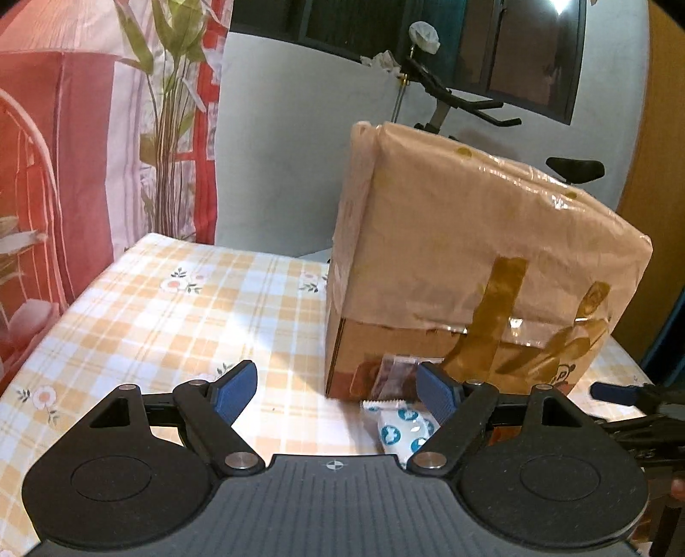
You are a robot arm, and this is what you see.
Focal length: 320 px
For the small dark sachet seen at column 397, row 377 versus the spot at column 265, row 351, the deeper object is the spot at column 265, row 351.
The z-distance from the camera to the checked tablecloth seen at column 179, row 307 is 34 centimeters.
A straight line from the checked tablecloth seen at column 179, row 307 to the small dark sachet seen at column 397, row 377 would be 25 centimeters long.
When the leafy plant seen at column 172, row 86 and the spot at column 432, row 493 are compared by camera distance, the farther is the leafy plant seen at column 172, row 86.
